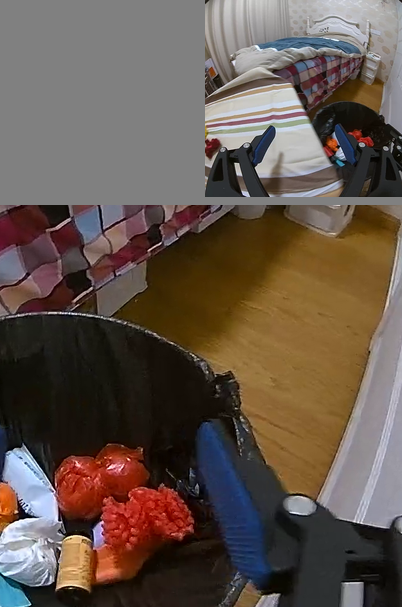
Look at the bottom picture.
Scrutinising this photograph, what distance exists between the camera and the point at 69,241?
2.038ft

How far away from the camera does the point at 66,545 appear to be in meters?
0.267

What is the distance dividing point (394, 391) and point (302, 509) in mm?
638

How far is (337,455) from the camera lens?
90.4 cm

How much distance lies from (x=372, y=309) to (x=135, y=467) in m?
1.242

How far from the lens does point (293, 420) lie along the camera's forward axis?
97.9 cm

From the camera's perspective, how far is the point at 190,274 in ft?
4.135

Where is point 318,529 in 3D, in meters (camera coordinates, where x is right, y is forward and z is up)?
(0.025, 0.078, -0.026)

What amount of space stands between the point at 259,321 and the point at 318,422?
0.374 m

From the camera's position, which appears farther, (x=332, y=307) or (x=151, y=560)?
(x=332, y=307)

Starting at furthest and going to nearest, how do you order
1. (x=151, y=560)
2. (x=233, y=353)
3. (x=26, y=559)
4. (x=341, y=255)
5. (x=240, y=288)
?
(x=341, y=255)
(x=240, y=288)
(x=233, y=353)
(x=151, y=560)
(x=26, y=559)

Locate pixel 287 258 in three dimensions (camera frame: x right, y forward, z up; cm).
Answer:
(34.7, 140.5, 53.5)

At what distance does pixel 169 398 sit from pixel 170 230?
747 mm

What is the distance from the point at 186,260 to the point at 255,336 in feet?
1.303

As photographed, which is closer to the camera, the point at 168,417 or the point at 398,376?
the point at 168,417

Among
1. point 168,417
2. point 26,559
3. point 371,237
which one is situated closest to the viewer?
point 26,559

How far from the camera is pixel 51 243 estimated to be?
58.6 centimetres

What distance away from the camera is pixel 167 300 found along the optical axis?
117.1 cm

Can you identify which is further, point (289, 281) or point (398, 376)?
point (289, 281)

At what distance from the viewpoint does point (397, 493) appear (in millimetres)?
392

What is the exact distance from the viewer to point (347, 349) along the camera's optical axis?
1154 mm

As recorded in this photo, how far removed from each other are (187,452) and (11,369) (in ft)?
0.498

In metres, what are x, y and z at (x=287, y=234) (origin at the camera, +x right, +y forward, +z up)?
(0.385, 1.515, 0.680)
